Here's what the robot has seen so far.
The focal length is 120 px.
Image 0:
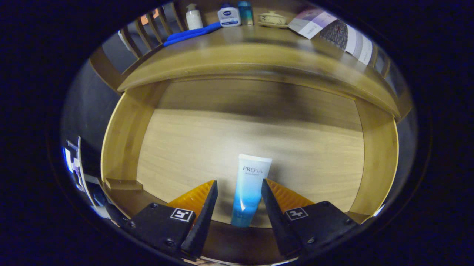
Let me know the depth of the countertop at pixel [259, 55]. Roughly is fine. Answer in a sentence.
That's 90 millimetres.
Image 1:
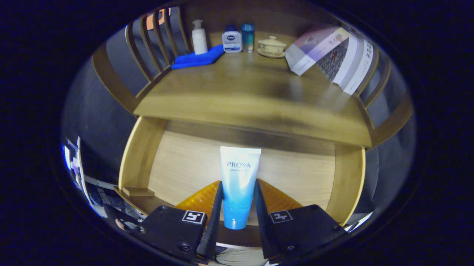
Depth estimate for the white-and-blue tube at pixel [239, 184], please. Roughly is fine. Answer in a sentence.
Its depth is about 123 millimetres.
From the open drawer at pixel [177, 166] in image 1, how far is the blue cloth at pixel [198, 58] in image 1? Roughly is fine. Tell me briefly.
Best guess: 347 millimetres.
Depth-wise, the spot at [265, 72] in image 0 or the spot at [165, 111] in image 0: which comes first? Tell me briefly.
Looks like the spot at [265, 72] in image 0.
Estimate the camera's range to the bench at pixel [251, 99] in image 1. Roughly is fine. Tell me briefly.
About 190 millimetres.
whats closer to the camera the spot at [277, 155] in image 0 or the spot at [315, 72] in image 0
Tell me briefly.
The spot at [315, 72] in image 0.
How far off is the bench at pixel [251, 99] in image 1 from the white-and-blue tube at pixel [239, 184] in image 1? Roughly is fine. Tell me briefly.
Estimated: 149 millimetres.
